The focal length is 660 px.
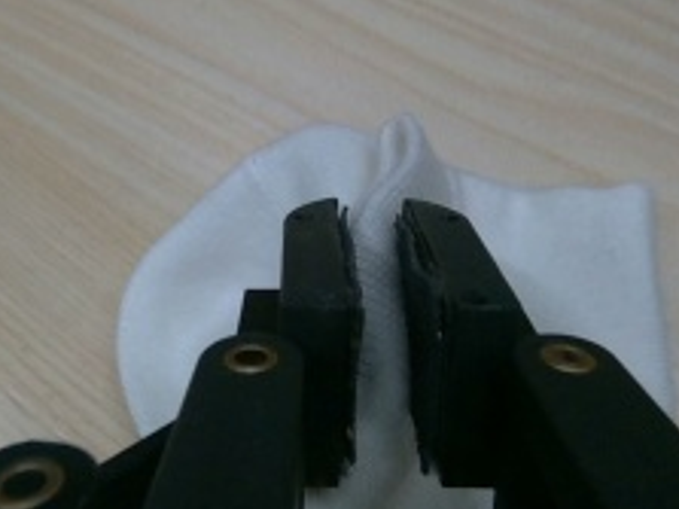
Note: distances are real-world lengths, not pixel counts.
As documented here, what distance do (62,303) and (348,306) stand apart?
0.262 ft

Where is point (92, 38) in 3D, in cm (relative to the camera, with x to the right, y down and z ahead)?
(-6.1, -5.3, 15.8)

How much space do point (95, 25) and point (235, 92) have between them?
0.043 meters

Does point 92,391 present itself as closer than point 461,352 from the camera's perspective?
No

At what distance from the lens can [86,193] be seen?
0.141 meters

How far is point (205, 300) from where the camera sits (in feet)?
0.330

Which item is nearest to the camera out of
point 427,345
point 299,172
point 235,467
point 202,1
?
point 235,467

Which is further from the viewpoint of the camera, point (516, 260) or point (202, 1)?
point (202, 1)

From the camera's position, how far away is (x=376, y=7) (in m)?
0.160

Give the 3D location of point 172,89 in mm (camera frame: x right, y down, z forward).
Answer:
(-39, -38, 151)

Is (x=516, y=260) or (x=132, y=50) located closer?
(x=516, y=260)

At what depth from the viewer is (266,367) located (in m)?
0.068

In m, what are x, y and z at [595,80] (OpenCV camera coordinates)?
(0.058, -0.040, 0.150)

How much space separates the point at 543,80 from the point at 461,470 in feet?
0.337

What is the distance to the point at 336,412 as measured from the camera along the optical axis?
77mm

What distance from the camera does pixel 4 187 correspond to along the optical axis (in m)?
0.142

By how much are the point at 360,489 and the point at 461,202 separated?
58mm

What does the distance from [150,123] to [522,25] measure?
0.090 meters

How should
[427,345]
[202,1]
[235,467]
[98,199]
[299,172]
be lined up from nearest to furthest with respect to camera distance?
1. [235,467]
2. [427,345]
3. [299,172]
4. [98,199]
5. [202,1]

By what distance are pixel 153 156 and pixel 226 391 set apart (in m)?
0.093

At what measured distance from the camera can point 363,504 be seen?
0.090m

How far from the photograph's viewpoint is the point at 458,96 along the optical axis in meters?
0.149

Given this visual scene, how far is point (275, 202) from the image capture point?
106mm
